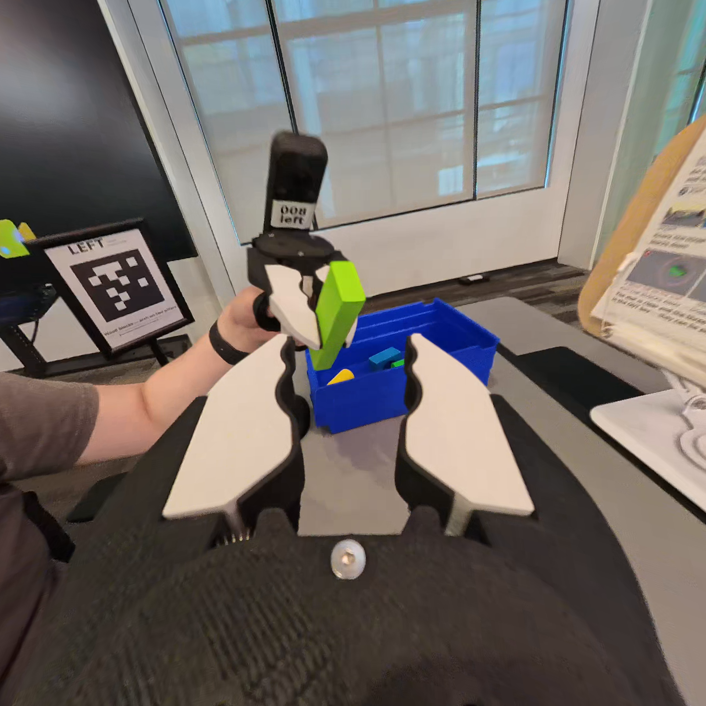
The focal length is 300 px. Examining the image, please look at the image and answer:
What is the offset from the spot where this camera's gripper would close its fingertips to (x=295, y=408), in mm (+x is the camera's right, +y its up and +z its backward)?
(-99, -103, -369)

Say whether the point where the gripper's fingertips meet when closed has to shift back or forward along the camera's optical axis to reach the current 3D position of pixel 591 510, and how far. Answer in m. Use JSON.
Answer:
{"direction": "back", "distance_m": 0.083}

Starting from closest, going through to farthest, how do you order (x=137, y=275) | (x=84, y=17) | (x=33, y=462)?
1. (x=33, y=462)
2. (x=137, y=275)
3. (x=84, y=17)

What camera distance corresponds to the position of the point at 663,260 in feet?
1.010

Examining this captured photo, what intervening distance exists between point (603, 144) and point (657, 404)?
3.178m

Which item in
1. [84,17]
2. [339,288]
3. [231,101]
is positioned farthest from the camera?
[231,101]

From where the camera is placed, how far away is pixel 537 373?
51.6cm

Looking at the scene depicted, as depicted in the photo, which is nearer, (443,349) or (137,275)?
(443,349)

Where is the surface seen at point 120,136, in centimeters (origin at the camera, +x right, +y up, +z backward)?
(-84.3, 78.5, -107.6)

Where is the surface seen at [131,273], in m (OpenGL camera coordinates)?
(-0.587, 0.212, -0.784)

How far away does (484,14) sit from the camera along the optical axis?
2.244 m

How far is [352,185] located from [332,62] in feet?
2.711

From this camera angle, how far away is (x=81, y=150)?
1072 millimetres

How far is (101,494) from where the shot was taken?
589mm

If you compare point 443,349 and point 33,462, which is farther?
point 443,349

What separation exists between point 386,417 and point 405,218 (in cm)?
270.9

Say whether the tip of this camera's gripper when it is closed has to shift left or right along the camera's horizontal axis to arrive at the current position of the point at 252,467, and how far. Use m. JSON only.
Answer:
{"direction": "left", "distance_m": 0.022}

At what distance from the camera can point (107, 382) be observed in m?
2.352

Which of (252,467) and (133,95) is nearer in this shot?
(252,467)

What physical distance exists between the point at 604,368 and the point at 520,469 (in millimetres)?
571

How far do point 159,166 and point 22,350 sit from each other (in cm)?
119.0

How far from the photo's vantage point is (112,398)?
1.385 feet

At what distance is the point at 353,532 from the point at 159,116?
285.2 cm

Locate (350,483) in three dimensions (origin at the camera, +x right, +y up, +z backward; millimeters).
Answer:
(-3, -171, -388)

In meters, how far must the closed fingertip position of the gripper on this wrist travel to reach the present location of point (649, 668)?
0.123

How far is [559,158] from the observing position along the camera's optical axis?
2.727m

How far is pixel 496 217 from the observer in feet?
9.488
